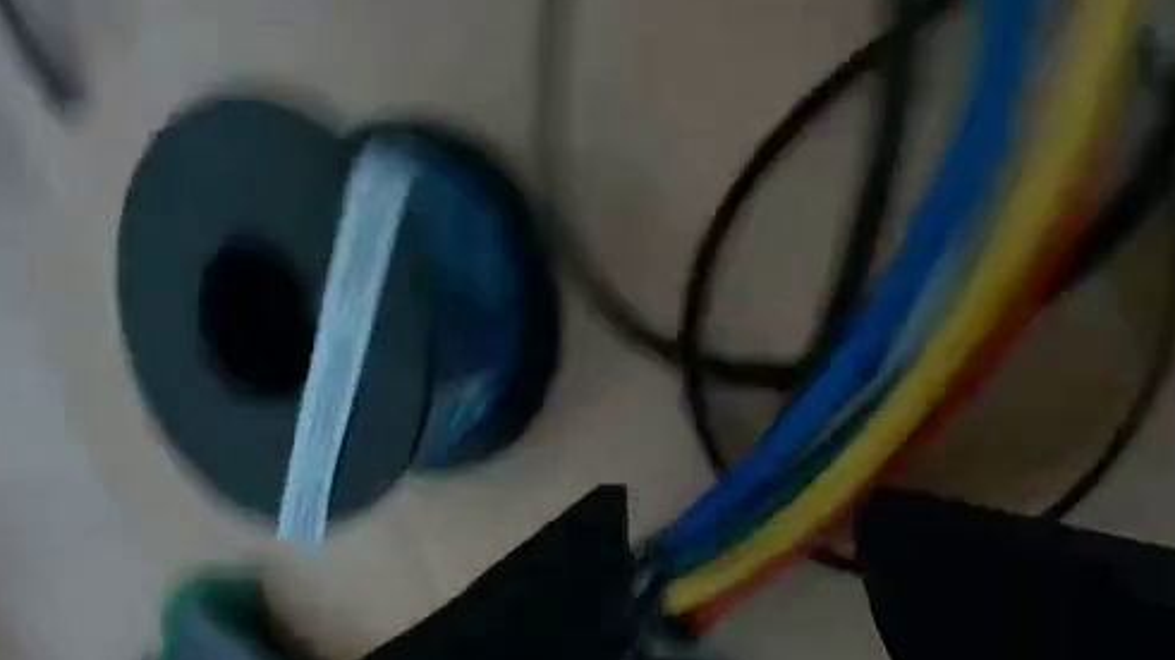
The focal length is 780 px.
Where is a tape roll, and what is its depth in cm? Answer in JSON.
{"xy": [233, 202], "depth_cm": 11.5}
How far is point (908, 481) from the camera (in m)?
0.11
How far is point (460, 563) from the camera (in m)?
0.15
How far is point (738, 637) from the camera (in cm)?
12.9
